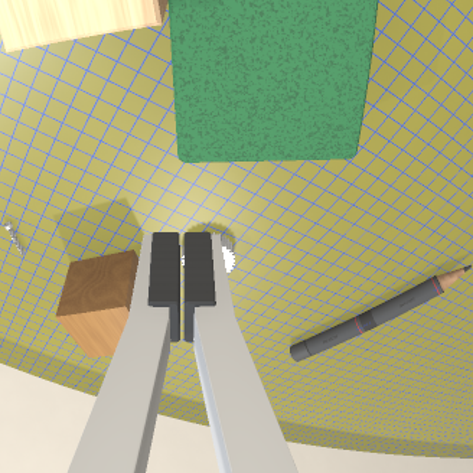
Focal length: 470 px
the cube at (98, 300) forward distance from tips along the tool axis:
57 mm
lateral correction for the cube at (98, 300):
left
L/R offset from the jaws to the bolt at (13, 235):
left: 96 mm
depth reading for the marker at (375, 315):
280 mm
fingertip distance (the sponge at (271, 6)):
86 mm
